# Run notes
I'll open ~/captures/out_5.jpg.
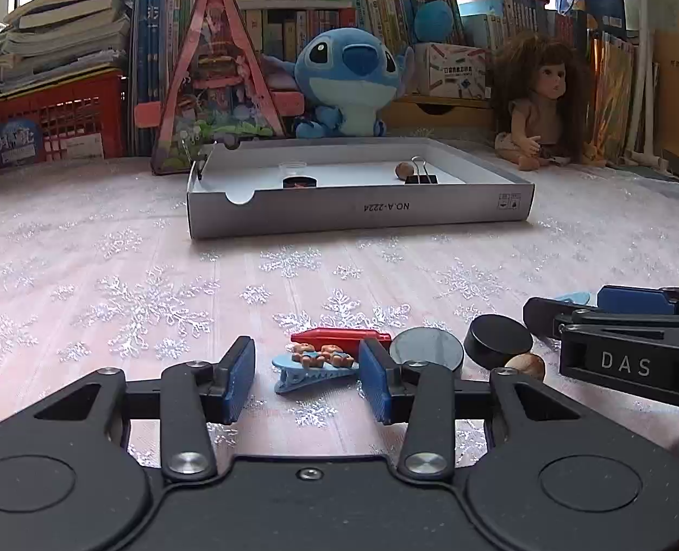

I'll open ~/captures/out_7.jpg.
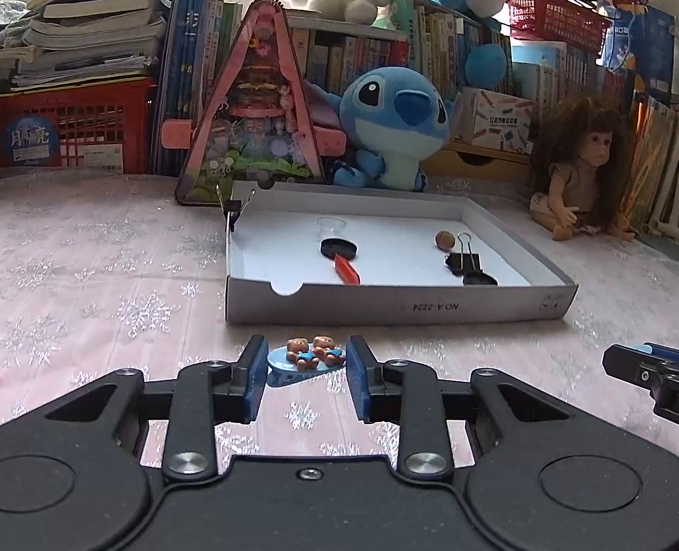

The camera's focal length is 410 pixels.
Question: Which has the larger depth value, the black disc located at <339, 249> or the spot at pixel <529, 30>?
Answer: the spot at pixel <529, 30>

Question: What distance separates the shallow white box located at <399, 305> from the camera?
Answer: 0.280 meters

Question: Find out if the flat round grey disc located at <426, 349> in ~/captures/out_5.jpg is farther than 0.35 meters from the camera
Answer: nope

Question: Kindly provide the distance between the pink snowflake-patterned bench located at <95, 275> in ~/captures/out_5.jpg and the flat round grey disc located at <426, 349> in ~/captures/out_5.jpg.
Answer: 0.207 meters

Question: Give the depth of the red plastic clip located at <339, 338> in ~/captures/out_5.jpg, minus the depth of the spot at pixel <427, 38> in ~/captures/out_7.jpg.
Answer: -0.401 meters

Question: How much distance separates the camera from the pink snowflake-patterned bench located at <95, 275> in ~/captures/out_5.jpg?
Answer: 0.231 meters

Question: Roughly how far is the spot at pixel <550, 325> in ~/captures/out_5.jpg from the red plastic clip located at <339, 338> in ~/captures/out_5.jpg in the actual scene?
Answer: 0.101 meters

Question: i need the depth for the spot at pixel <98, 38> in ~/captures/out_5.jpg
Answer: 0.420 meters

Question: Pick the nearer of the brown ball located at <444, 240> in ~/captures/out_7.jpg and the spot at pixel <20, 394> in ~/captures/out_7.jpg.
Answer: the spot at pixel <20, 394> in ~/captures/out_7.jpg

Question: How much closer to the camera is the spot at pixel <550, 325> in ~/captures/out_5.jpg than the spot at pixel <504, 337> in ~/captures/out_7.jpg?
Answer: 0.126 meters

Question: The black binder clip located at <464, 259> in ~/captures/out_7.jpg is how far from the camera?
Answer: 0.387 meters

